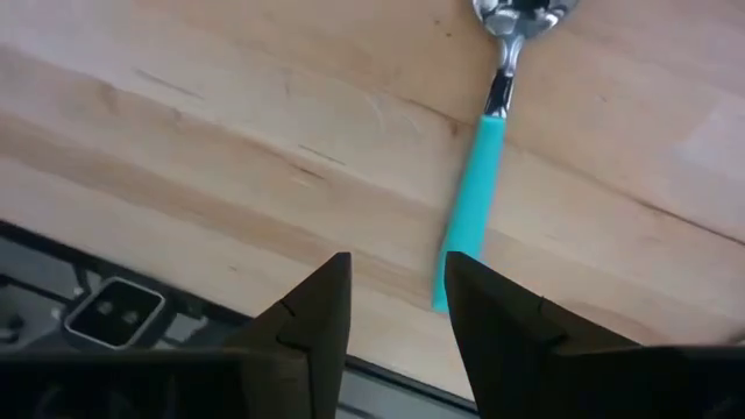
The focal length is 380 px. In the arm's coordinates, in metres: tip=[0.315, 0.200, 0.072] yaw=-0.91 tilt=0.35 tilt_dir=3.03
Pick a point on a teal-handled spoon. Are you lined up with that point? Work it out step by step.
Teal-handled spoon: pixel (477, 198)
Going straight down, the gripper lands at: (436, 151)
Error right in the image ≈ 0.022 m
Error up in the image ≈ -0.019 m
Image right, in the arm's axes = (cos(yaw), sin(yaw)) = (cos(-0.91), sin(-0.91)) = (0.614, -0.790)
Image up, in the arm's axes = (-sin(yaw), cos(yaw)) = (0.790, 0.614)
Move = error right · image right + error up · image up = 0.022 · (0.614, -0.790) + (-0.019) · (0.790, 0.614) = (-0.002, -0.029) m
Goal = tip + move = (0.315, 0.200) + (-0.002, -0.029) = (0.313, 0.171) m
Distance to move = √((-0.002)² + (-0.029)²) = 0.029 m
Lined up (within 0.02 m)? 0.029 ≥ 0.02, so no
